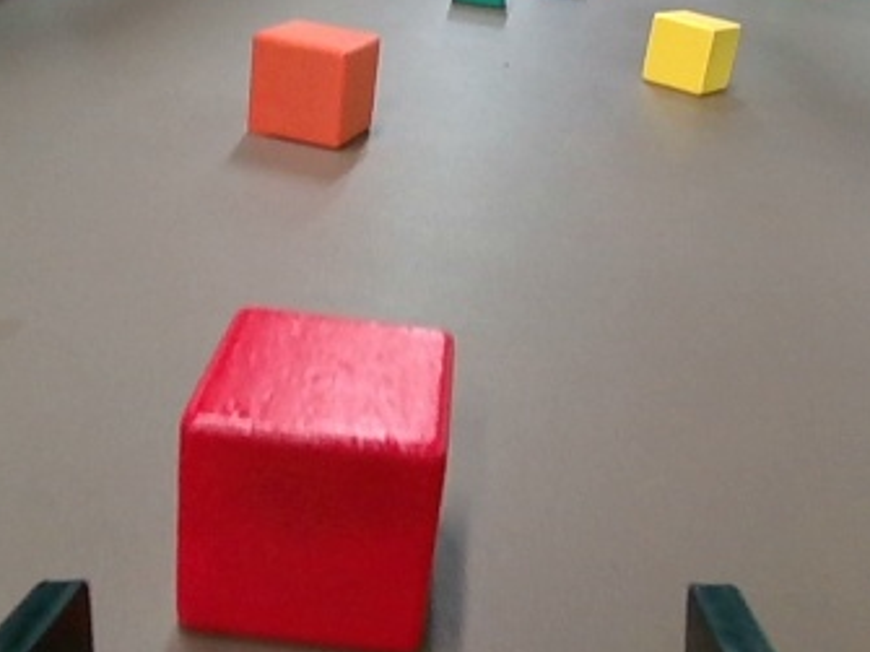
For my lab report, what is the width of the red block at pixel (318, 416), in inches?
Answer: 1.9 in
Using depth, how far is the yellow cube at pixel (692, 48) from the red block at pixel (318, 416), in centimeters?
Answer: 58.9 cm
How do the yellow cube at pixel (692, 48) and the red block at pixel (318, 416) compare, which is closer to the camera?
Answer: the red block
